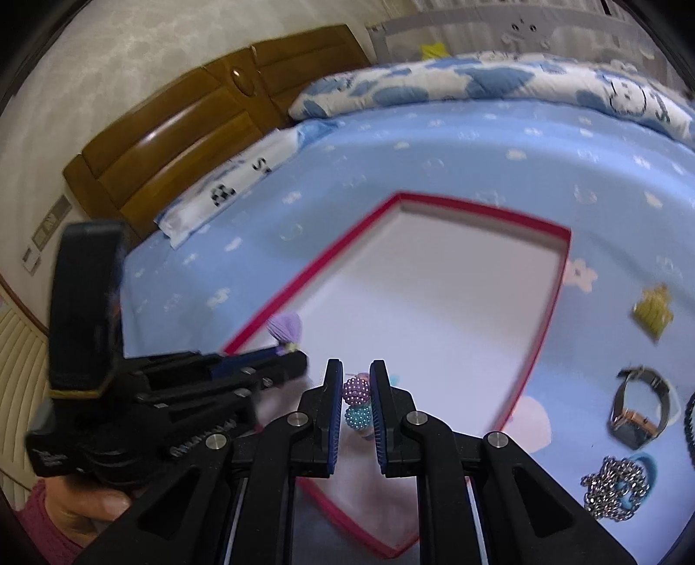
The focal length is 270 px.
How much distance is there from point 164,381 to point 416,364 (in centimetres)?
17.5

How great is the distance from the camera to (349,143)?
639mm

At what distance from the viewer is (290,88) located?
1019 mm

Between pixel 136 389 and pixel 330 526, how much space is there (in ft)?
0.472

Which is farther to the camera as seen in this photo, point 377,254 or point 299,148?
point 299,148

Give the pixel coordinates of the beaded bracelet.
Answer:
(357, 402)

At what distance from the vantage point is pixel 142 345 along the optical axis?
35.9cm

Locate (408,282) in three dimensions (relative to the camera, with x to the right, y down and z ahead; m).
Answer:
(0.052, -0.014, 0.247)

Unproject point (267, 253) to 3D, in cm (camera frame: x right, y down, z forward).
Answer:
(-12.8, -6.7, 38.9)

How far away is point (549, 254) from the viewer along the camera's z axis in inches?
8.06

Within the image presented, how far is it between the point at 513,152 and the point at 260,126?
1108 millimetres

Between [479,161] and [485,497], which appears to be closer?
[485,497]

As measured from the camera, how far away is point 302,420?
0.077 meters

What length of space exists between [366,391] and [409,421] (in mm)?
45

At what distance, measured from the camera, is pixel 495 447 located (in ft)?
0.199

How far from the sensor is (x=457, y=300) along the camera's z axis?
8.43 inches

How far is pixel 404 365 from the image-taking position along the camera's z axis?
0.626ft

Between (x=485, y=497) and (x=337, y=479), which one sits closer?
(x=485, y=497)
